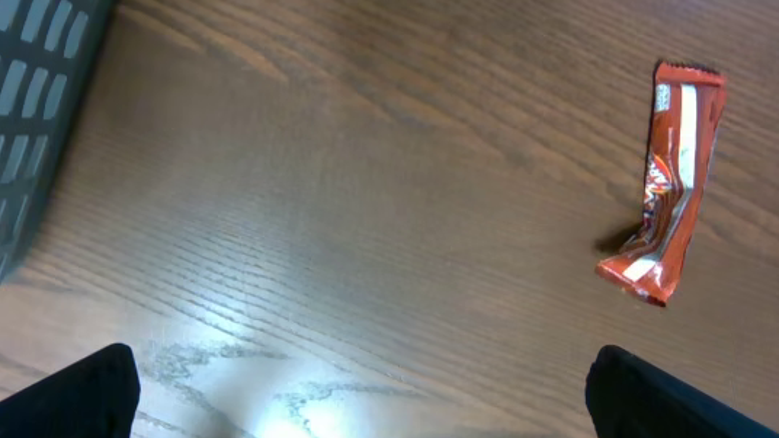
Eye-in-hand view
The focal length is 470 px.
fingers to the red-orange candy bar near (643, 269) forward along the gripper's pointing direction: 0.20 meters
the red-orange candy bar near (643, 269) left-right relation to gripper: Right
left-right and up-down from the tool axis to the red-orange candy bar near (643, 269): Right: 0.19 meters / down: 0.11 meters
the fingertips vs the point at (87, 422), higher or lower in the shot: Higher
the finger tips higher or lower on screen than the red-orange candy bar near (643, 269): Lower
